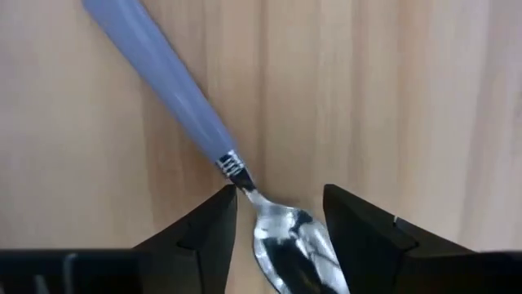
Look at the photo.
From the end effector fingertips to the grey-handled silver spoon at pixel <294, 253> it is 0.03 m.
